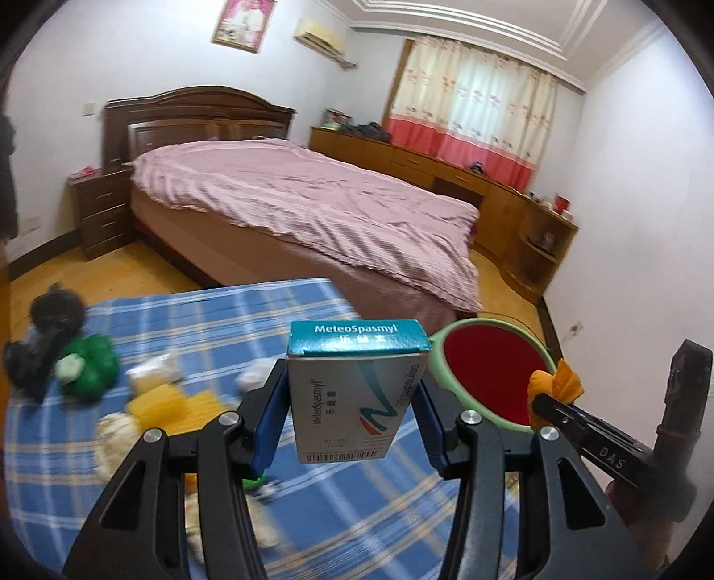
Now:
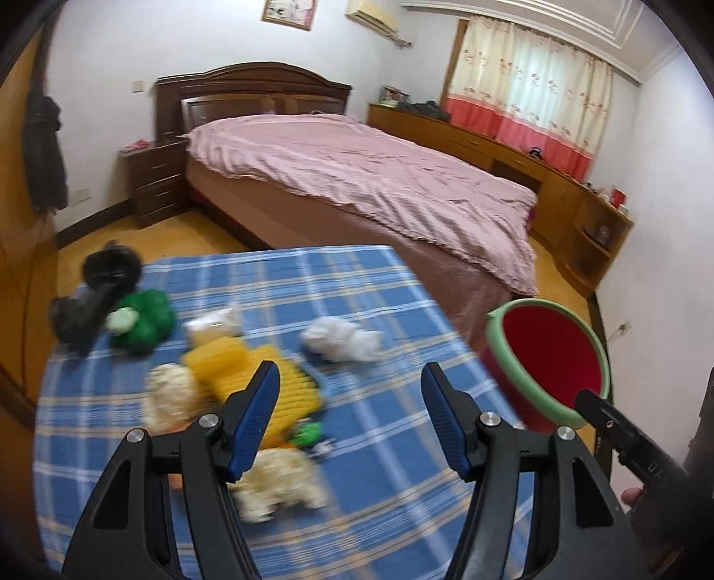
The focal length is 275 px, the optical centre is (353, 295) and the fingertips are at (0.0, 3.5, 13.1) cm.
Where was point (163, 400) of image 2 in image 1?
[112, 449]
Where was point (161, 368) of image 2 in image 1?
[109, 417]
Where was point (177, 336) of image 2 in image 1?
[122, 382]
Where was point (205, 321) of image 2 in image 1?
[147, 368]
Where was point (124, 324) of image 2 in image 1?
[71, 372]
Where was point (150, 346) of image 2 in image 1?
[98, 394]
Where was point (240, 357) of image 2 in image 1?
[180, 406]
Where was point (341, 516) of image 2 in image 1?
[295, 553]
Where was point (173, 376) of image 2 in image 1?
[120, 427]
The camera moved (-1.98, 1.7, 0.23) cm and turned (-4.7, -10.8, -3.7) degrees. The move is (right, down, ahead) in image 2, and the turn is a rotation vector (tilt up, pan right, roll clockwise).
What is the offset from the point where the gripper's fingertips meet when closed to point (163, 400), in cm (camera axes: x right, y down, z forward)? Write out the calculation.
Same point in image 1: (112, 449)
Lens distortion: too large to triangulate
Depth by eye: about 17.0 cm
Right of the camera: about -15.3 cm
Down from the camera: about 8.4 cm
Offset = (right, down, depth) - fingertips = (-15.3, 8.4, 17.0) - (0.0, 3.5, 13.1) = (-15.3, 4.9, 3.9) cm
Would the fingertips close on that exact spot? no
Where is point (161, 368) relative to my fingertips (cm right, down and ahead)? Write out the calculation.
Same point in image 1: (109, 417)
Lens distortion: too large to triangulate
Depth by eye: about 18.7 cm
Right of the camera: about -16.4 cm
Down from the camera: about 6.2 cm
Offset = (right, down, depth) - fingertips = (-16.4, 6.2, 18.7) - (0.0, 3.5, 13.1) = (-16.4, 2.7, 5.6) cm
Would the fingertips close on that exact spot? no
